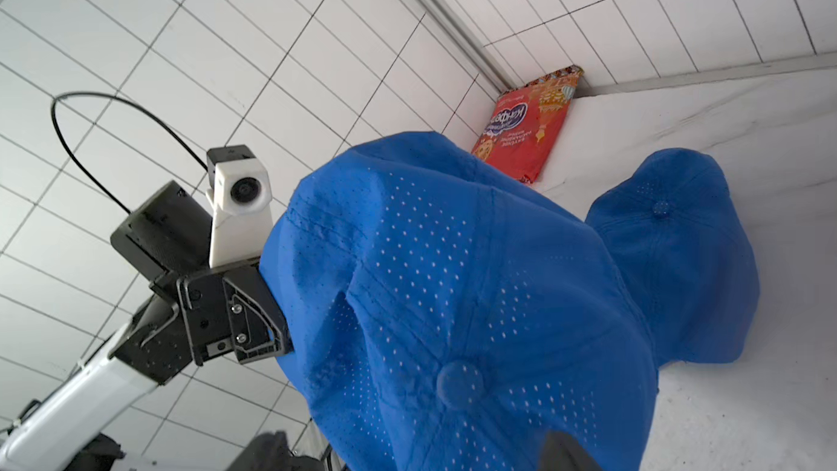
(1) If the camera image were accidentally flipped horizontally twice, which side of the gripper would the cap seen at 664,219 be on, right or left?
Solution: Right.
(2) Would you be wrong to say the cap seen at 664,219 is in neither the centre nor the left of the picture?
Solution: No.
